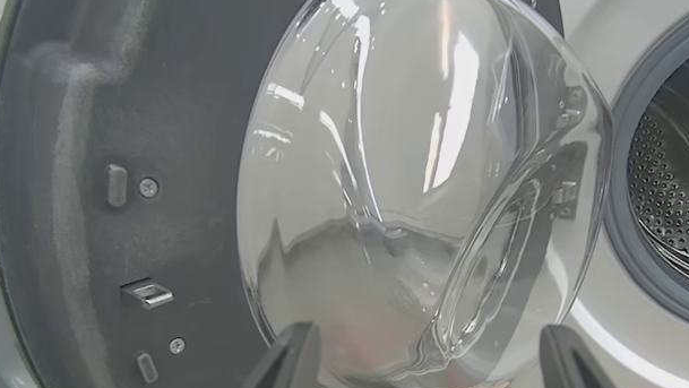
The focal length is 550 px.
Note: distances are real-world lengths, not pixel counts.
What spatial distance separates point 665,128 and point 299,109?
1.516 ft

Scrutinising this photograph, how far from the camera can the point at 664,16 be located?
1.549ft

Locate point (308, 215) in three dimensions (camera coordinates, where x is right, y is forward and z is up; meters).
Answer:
(-0.014, 0.238, -0.010)

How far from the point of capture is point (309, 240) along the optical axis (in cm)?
24.1

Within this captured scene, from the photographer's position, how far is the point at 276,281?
24.6cm

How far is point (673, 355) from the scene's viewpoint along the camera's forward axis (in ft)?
1.667

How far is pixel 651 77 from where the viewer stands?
487 millimetres

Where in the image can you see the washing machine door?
(89, 191)

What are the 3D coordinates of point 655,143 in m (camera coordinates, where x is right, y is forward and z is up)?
(0.316, 0.537, 0.055)

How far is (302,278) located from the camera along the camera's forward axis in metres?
0.247

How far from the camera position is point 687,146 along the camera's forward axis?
0.541m

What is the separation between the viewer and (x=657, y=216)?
0.518 metres
